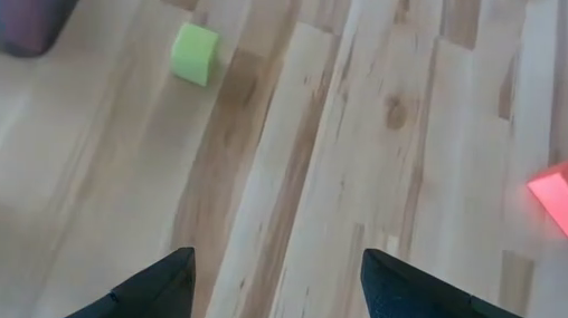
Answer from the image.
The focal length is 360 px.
depth to the red block at pixel (566, 189) = 296 millimeters
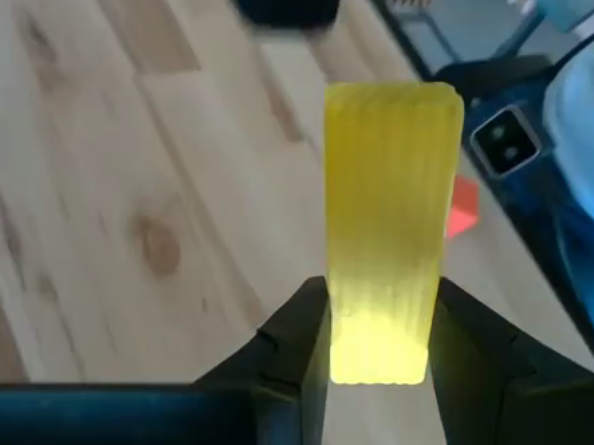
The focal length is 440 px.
depth to the small yellow plastic bar at pixel (393, 122) = 77 millimeters
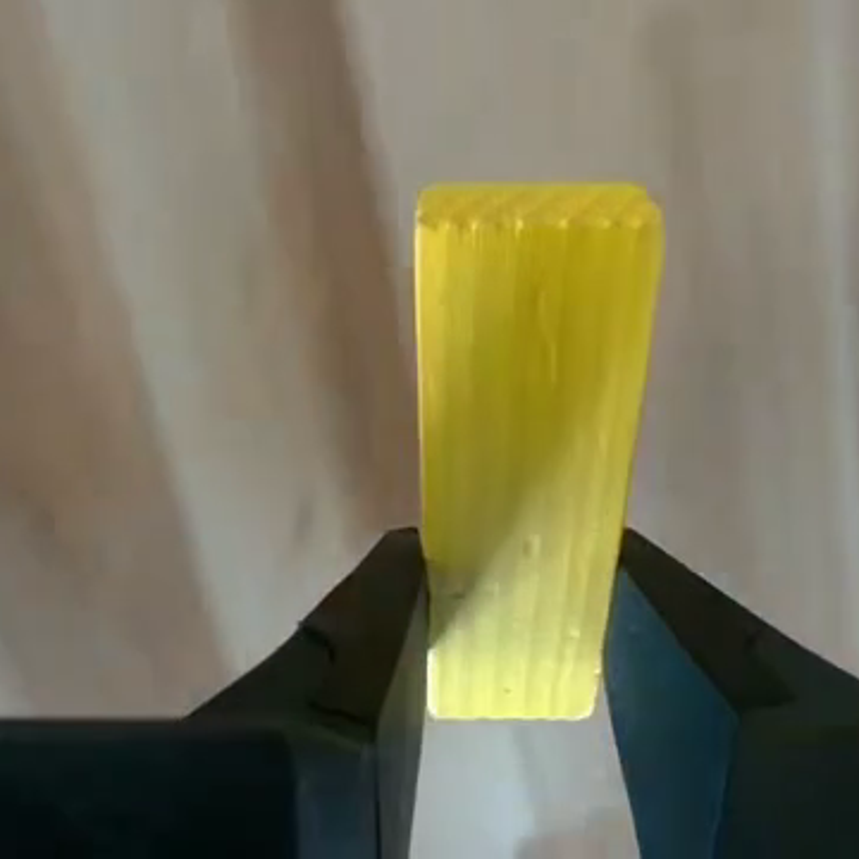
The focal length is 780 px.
depth to the small yellow plastic bar at pixel (540, 254) = 76 millimeters
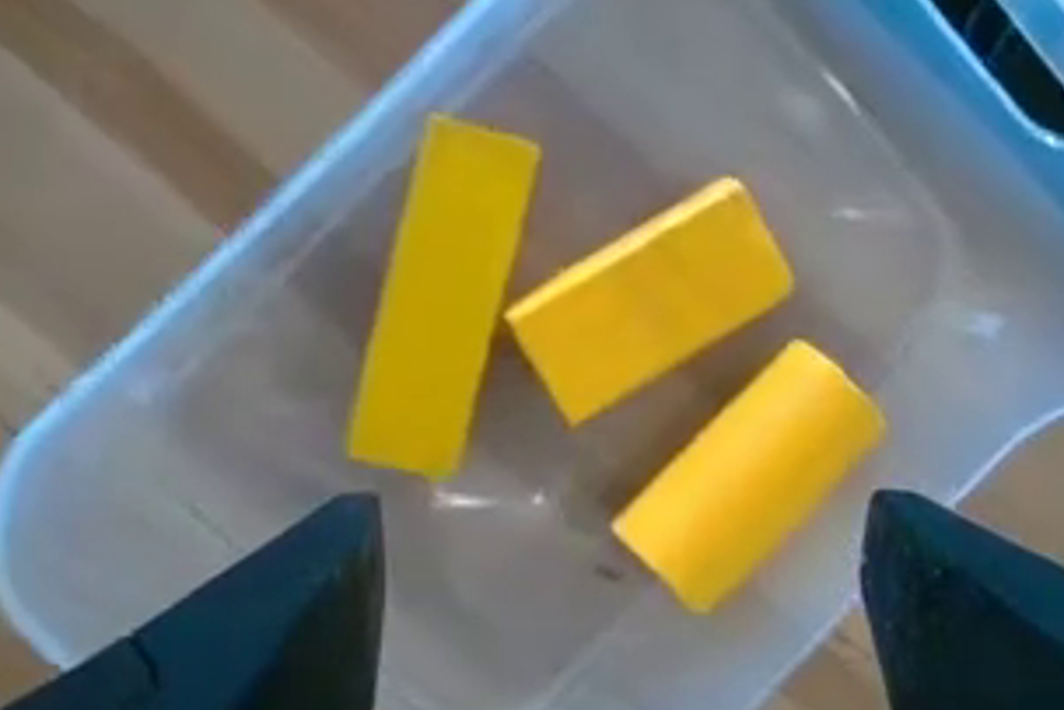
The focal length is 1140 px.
depth to the yellow angled block at pixel (474, 183) = 243 millimeters
